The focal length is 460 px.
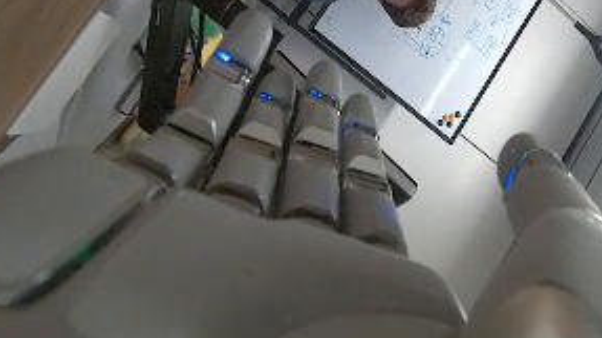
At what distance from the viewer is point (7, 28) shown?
1.202ft

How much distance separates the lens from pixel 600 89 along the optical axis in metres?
2.181

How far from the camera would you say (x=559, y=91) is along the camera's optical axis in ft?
7.156

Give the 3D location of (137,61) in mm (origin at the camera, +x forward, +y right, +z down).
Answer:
(826, -258, -168)

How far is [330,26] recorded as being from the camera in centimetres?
190.9

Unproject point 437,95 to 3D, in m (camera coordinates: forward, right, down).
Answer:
(1.968, 0.609, -0.301)

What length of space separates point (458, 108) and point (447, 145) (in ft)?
0.913

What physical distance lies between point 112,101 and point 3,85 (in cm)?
44.6

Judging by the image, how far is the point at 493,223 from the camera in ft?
7.415

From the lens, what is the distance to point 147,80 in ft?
2.076

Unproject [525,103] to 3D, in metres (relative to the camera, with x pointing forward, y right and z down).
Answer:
(2.189, 1.153, -0.303)

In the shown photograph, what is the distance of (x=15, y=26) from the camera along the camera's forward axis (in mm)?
374

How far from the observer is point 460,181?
2.238 metres

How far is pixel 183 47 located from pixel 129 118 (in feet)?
1.457

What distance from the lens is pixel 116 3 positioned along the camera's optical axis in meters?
0.571
